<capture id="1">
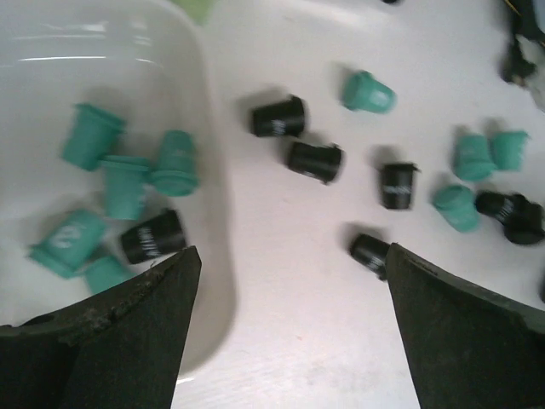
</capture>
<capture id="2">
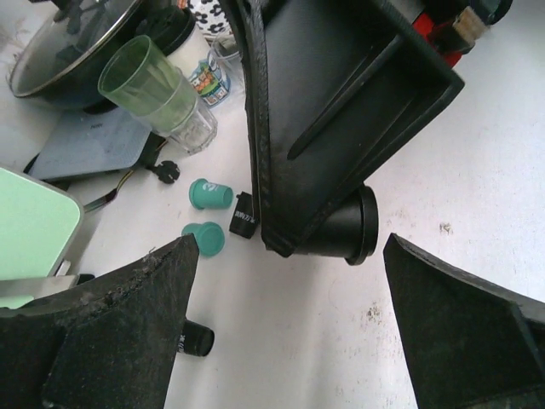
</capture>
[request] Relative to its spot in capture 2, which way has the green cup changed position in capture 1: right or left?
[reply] left
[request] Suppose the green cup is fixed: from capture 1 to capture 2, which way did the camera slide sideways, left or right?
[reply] left
